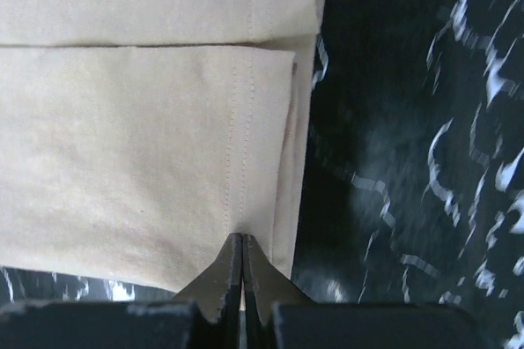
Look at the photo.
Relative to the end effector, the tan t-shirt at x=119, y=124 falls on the left.
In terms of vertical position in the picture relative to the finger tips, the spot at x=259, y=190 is further up.
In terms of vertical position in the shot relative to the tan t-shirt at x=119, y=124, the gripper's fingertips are further down.
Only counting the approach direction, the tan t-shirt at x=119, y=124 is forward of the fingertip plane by 35 mm.
